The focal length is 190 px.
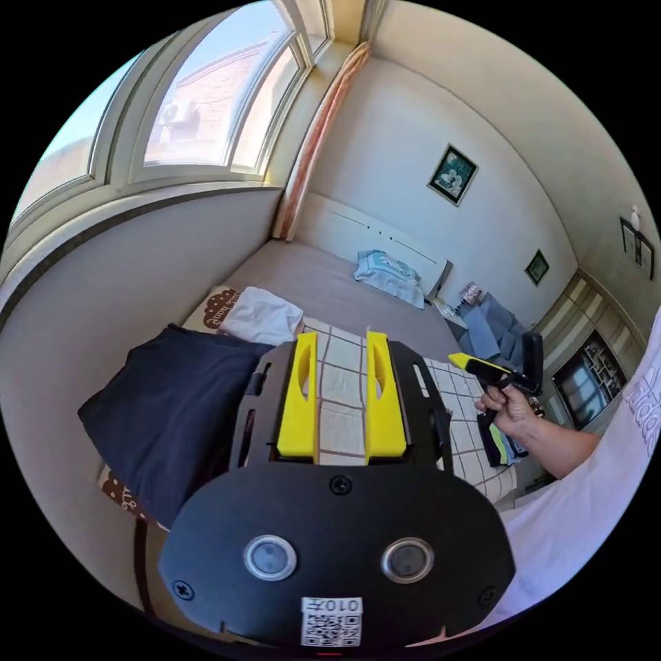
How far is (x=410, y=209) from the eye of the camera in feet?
5.370

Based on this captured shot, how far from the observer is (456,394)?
1.012 metres

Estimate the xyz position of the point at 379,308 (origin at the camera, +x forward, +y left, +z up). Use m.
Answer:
(1.383, -0.340, 0.209)

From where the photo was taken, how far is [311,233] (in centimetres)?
175.7

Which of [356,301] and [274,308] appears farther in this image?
[356,301]

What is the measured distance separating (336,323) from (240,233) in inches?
31.39

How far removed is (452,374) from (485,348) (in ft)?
3.857

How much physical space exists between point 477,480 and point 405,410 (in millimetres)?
1084

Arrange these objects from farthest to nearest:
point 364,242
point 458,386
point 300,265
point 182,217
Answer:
point 364,242 → point 300,265 → point 458,386 → point 182,217

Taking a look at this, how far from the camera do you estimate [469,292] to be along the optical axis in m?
2.021

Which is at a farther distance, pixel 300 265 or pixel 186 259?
pixel 300 265

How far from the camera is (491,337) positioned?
5.816 ft

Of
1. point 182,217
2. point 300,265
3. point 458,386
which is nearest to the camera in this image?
point 182,217

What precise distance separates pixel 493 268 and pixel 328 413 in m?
2.741

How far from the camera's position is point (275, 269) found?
1.212 metres

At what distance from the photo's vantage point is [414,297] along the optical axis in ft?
5.729

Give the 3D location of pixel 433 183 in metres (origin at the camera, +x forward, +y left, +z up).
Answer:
(1.428, -1.026, 1.557)

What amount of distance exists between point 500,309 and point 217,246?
3.208 meters

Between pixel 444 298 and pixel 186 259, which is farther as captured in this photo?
pixel 444 298

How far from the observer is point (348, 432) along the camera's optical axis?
2.039ft

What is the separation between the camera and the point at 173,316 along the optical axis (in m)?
0.610

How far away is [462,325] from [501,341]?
882mm

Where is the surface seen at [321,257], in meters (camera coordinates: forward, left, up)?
(1.656, 0.098, 0.710)
